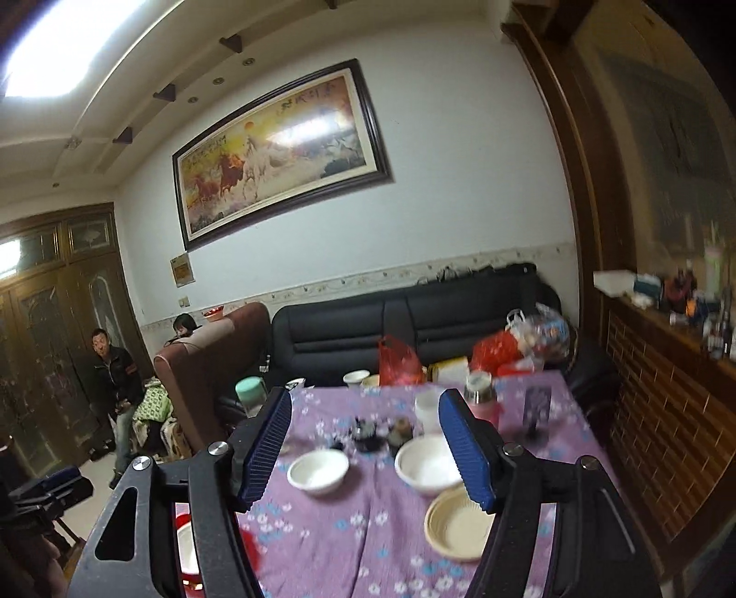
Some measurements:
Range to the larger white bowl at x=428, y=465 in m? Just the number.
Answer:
0.51
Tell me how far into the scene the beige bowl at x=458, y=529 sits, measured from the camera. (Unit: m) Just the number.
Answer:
0.35
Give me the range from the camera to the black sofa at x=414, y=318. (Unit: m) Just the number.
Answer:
1.62
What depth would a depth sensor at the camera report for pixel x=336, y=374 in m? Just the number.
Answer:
1.71
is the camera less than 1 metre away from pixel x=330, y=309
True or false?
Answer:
false
